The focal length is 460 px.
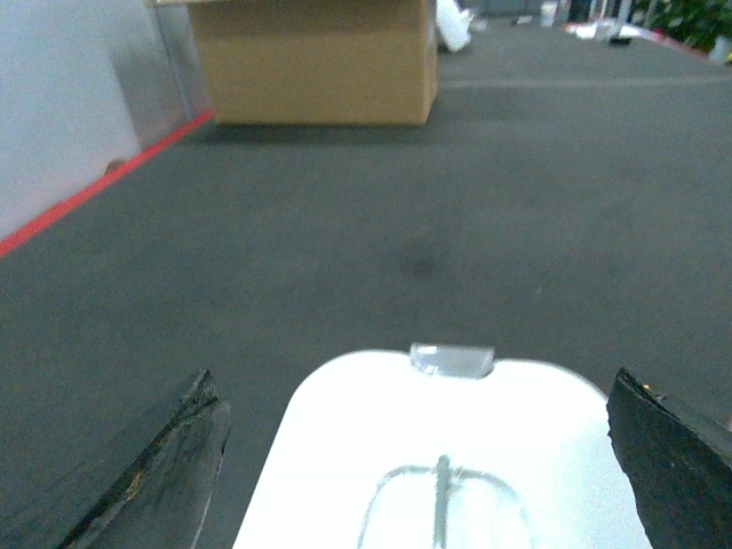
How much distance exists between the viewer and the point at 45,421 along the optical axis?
35.5 cm

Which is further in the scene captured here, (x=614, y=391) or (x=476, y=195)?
(x=476, y=195)

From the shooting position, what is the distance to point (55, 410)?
365 millimetres

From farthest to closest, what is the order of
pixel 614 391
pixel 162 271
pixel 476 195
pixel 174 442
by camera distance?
pixel 476 195, pixel 162 271, pixel 614 391, pixel 174 442

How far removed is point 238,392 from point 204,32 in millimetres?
803

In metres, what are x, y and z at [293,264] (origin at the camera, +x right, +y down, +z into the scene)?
(-0.093, -0.023, 0.522)

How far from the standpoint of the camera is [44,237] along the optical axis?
61.4cm

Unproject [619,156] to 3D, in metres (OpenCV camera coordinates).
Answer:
(0.391, -0.209, 0.741)

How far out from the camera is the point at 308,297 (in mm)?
467

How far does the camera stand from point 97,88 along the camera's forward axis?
31.66 inches

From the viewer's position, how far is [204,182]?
742mm

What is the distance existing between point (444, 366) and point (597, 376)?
12.2 centimetres

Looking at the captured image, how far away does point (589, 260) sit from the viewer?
0.495 meters

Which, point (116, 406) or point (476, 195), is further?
point (476, 195)

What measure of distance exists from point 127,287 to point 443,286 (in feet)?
1.119

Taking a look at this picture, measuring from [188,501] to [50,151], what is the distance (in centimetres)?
82.4

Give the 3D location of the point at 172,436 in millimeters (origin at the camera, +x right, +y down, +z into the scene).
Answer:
(-34, 25, 78)

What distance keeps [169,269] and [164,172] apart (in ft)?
1.122

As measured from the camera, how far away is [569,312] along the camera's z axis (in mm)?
425

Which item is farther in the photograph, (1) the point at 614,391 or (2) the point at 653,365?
(2) the point at 653,365

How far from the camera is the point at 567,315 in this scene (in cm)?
42.4

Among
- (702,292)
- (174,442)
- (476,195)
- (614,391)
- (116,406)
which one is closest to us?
(174,442)

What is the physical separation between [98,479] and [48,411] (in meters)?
0.375
